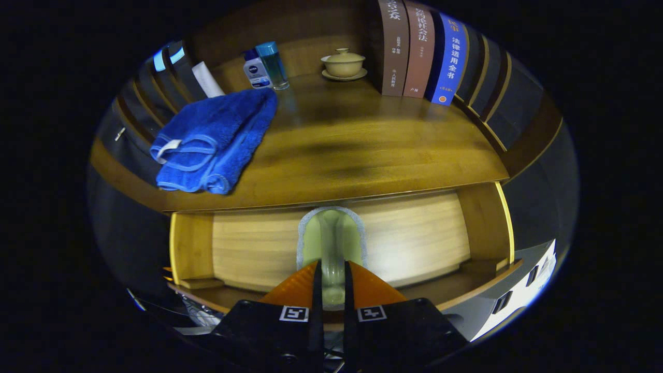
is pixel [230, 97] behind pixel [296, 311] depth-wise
yes
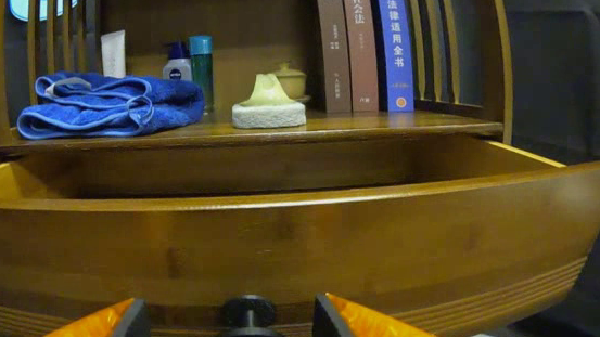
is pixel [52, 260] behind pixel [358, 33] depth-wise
no
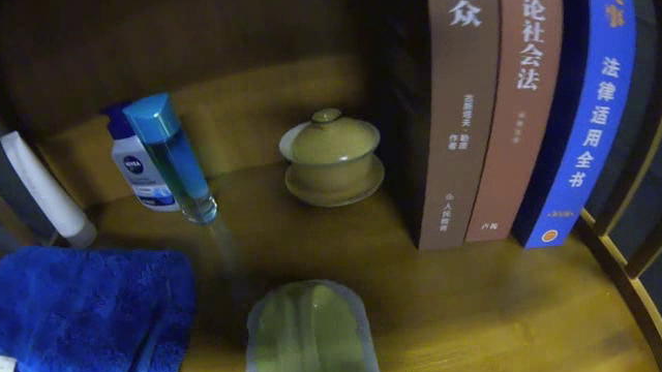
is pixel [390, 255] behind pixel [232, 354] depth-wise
yes
